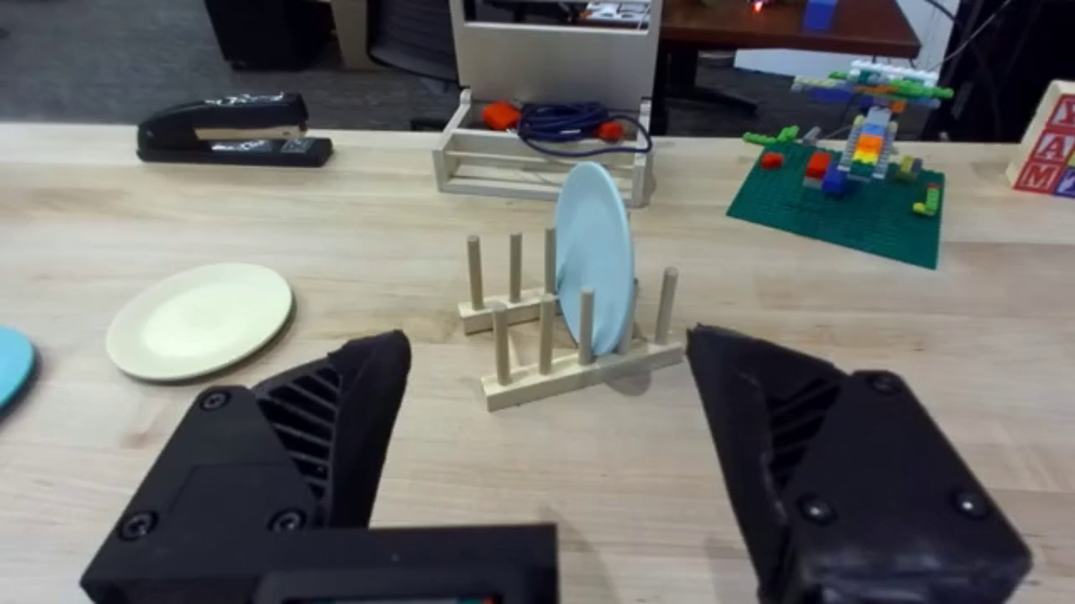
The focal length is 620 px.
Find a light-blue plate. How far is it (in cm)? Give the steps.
Position in the image: (593, 252)
Opposite edges: (595, 163), (595, 354)
Apparent size = 354 - 163 = 191 px
True size ~ 11.0 cm
Distance = focal length * true size / apparent size = 620 * 11.0 / 191 = 35.7 cm
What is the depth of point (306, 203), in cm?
53.7
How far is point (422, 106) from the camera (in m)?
2.795
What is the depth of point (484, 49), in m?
0.558
